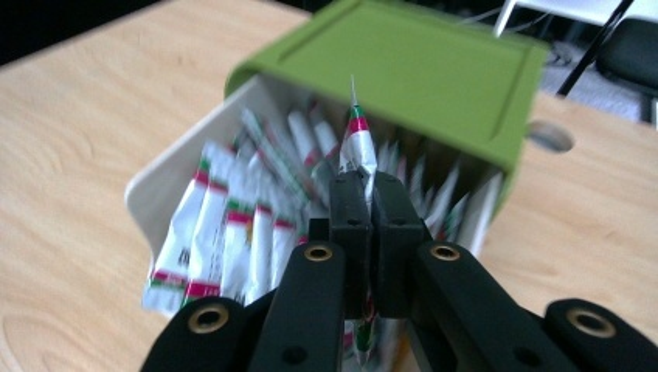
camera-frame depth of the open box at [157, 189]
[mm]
150 mm
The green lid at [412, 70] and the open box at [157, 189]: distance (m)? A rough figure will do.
0.14 m
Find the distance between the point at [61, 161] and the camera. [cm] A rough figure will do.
30 cm
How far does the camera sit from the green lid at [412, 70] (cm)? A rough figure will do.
18 cm
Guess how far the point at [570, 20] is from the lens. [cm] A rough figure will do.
162 cm
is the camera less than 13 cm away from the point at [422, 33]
Nope
